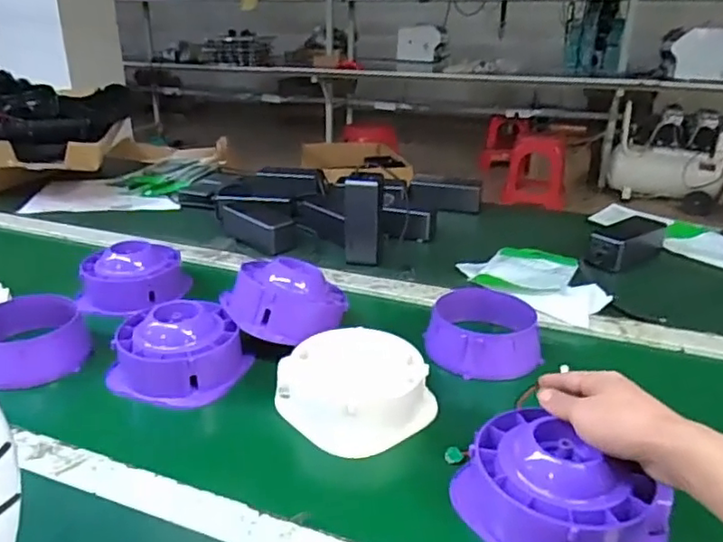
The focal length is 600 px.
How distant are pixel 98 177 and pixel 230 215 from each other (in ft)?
1.427

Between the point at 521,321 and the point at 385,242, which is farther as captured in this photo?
the point at 385,242

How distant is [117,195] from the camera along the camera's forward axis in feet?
3.682

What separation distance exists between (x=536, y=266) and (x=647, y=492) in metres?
0.459

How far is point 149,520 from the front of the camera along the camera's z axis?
1.462 ft

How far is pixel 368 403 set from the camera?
0.548 metres

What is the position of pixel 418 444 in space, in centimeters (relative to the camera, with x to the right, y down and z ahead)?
(5.6, 17.0, 59.5)

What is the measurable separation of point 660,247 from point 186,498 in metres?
0.780

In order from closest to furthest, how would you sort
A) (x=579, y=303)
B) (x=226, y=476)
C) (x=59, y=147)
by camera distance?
(x=226, y=476), (x=579, y=303), (x=59, y=147)

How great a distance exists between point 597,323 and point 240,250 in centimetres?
51.2

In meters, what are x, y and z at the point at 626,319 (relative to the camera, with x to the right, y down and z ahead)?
(0.318, 0.058, 0.746)

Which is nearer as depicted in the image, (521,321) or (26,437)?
(26,437)

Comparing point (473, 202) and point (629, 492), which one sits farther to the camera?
point (473, 202)

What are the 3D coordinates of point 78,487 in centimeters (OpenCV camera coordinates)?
(-22.5, 17.2, 46.8)

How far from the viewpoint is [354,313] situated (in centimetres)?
87.1

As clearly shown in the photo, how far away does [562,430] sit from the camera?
0.466 metres

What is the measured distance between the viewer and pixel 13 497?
0.328 meters

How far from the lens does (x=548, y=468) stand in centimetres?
45.3

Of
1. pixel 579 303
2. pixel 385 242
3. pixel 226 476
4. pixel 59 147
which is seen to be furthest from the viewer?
pixel 59 147

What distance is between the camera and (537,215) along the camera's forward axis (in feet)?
3.455

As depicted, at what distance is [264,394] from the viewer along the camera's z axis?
637mm

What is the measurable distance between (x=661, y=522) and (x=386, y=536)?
0.237 m

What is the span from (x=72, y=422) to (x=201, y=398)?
0.555ft
